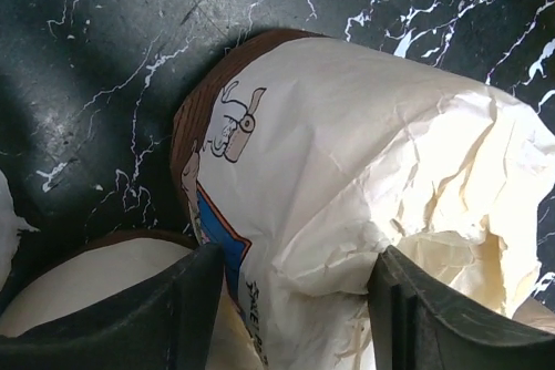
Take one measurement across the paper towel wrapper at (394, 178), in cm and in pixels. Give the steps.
Actual size ≈ 10.3 cm
Opposite edges: (232, 294), (510, 96)
Size in pixels = √((510 - 232)² + (294 - 96)²) = 341 px
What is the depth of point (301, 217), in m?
0.116
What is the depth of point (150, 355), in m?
0.084
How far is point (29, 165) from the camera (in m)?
0.187
